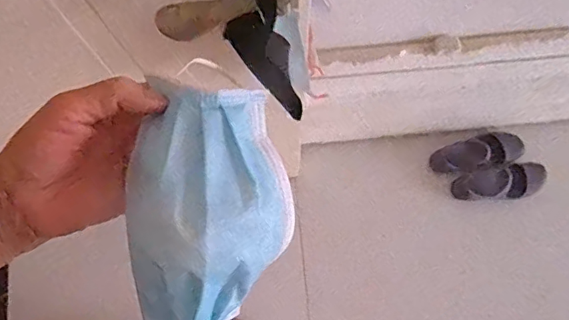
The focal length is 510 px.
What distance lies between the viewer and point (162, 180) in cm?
28.0

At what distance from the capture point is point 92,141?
295mm

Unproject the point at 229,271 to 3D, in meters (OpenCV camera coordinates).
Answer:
(-0.032, 0.064, 0.291)

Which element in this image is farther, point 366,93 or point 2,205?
point 366,93

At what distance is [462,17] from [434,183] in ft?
1.839

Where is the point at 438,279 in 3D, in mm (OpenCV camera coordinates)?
(399, 310, 1320)

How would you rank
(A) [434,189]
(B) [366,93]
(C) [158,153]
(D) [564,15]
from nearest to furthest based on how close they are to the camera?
(C) [158,153] → (D) [564,15] → (B) [366,93] → (A) [434,189]

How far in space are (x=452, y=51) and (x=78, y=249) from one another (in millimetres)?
968

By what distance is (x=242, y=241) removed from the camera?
0.288 m

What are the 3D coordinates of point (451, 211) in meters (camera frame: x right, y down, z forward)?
(0.453, 0.139, 1.388)

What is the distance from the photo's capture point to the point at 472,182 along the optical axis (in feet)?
4.336

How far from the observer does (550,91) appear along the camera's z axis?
1.214 m

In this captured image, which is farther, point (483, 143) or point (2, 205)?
point (483, 143)

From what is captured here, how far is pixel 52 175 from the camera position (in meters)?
0.291

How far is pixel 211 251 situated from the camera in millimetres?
275

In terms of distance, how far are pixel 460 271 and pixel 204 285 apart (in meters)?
1.180

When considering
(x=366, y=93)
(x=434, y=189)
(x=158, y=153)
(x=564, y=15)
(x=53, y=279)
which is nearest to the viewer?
(x=158, y=153)

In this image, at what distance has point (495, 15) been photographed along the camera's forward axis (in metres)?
0.906

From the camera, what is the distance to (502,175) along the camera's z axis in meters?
1.315

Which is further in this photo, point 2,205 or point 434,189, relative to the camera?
point 434,189

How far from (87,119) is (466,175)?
1193mm

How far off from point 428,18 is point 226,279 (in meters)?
0.763

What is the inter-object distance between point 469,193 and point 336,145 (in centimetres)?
36.9
